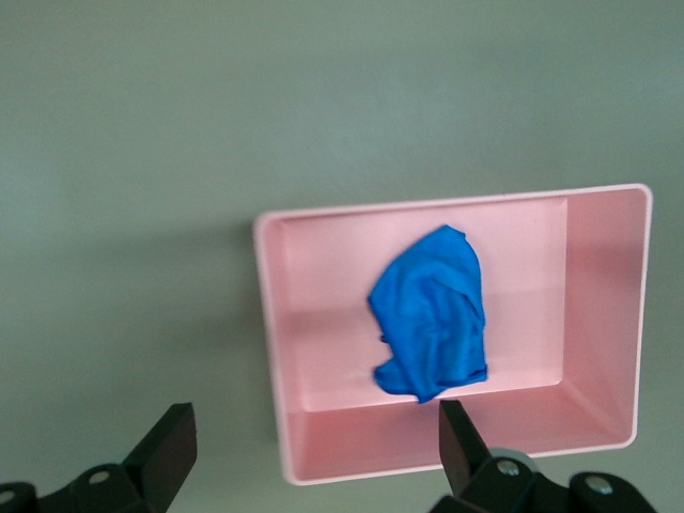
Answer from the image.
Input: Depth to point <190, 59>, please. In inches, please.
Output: The camera is 14.9 inches from point <190, 59>.
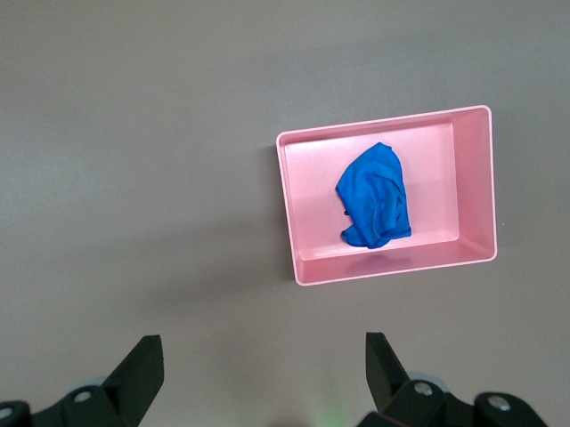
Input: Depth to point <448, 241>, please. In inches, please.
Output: The camera is 24.9 inches from point <448, 241>.
